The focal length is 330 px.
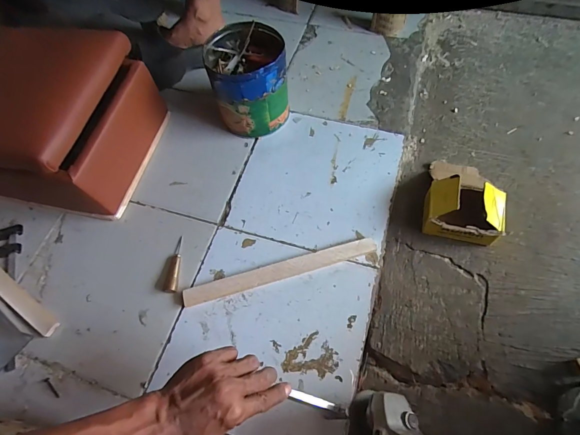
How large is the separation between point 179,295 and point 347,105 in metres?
0.516

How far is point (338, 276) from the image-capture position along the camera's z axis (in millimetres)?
557

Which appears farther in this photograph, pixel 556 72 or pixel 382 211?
pixel 556 72

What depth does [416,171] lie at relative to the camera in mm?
663

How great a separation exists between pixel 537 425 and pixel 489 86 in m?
0.652

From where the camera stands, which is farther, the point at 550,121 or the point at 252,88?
the point at 550,121

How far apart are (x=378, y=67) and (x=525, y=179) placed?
0.390 metres

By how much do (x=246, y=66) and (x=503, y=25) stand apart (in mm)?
670

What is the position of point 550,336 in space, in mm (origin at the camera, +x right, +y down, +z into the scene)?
(390, 179, 501)

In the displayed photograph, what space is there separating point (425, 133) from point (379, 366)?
1.550 ft

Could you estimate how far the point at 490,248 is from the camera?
0.574 meters

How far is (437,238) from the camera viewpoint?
0.592 metres

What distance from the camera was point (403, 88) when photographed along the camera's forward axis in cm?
75.2

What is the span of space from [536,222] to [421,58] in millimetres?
452

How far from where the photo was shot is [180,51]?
0.774 metres

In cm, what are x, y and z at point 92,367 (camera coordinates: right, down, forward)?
(-30.4, 23.1, 51.6)

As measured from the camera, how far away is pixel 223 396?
0.348 meters

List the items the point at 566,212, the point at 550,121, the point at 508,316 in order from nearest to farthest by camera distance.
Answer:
the point at 508,316
the point at 566,212
the point at 550,121

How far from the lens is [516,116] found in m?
0.701

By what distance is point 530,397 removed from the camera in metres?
0.475

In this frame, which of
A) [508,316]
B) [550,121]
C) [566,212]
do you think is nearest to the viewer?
[508,316]

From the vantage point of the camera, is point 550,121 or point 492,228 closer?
point 492,228

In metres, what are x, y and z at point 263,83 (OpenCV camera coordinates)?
(-0.047, -0.241, 0.600)
